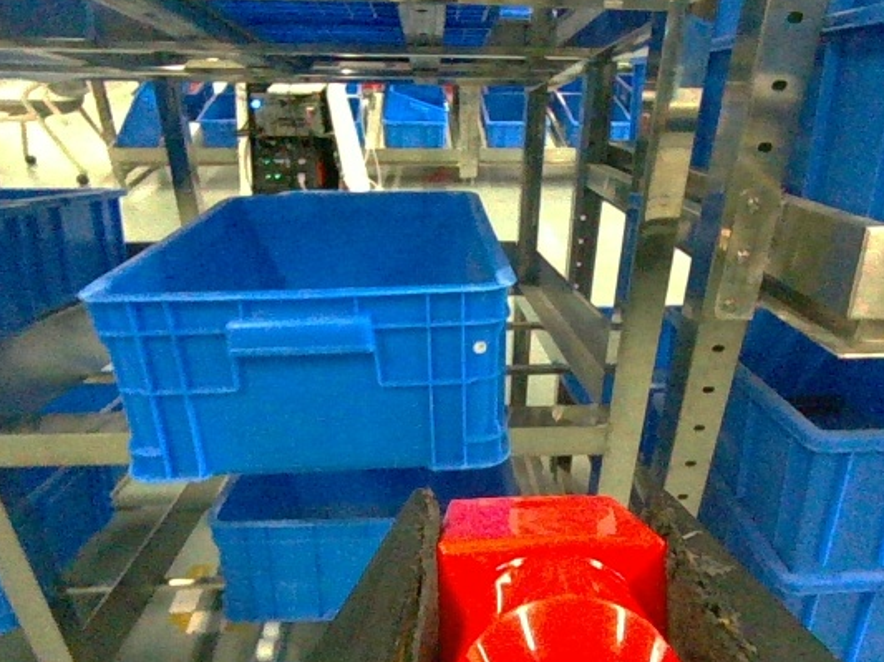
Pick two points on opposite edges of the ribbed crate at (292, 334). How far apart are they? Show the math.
Physical size: about 30.2 cm
Edge pixels: (101, 341), (504, 327)
Apparent size = sqrt((504 - 101)^2 + (341 - 327)^2) = 403 px
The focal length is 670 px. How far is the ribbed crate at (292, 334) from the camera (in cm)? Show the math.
Distance from the camera = focal length * physical size / apparent size = 670 * 30.2 / 403 = 50.2 cm
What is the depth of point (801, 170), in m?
0.598
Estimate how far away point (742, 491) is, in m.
0.824
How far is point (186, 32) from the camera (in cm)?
66.0
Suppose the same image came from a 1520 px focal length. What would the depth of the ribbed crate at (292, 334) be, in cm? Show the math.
Distance from the camera = focal length * physical size / apparent size = 1520 * 30.2 / 403 = 113.9 cm
